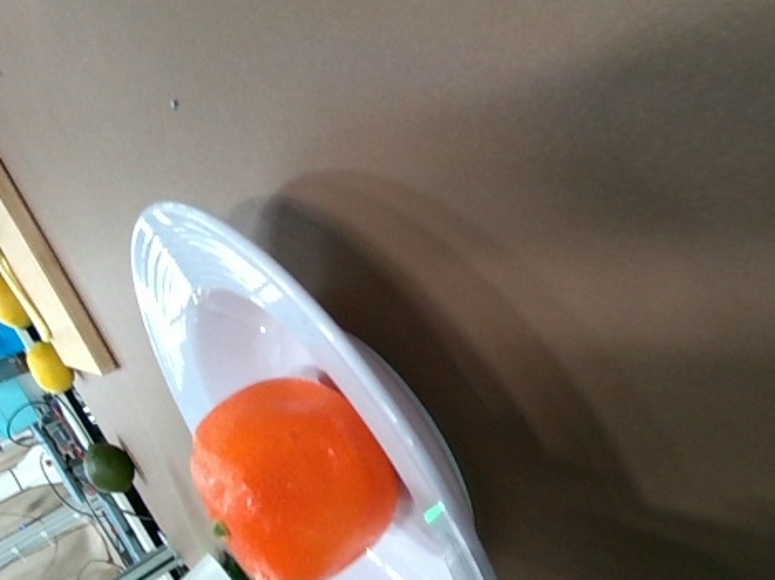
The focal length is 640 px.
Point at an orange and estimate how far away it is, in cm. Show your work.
Position in the image: (297, 486)
Edge pixels: (236, 395), (348, 563)
Span in the image = √((348 - 236)² + (563 - 395)²) = 202 px
Real span ≈ 6.7 cm
Depth = focal length · real span / span in the image = 640 · 6.7 / 202 = 21.2 cm
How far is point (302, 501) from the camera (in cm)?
19.6
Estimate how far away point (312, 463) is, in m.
0.20
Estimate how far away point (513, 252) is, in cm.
14.2
